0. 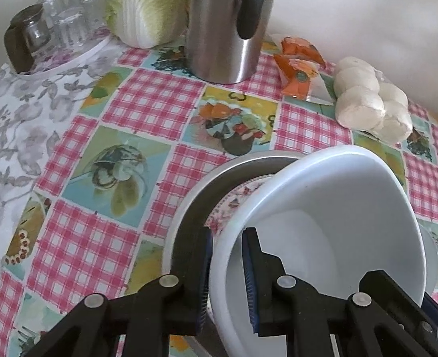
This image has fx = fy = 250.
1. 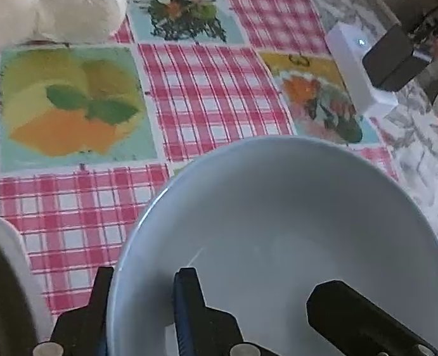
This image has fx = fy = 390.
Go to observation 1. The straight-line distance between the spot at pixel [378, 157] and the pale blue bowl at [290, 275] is 0.282 m.
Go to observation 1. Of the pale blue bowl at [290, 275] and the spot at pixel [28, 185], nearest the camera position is the pale blue bowl at [290, 275].
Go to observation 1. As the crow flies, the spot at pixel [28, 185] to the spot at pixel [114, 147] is 0.068 m.
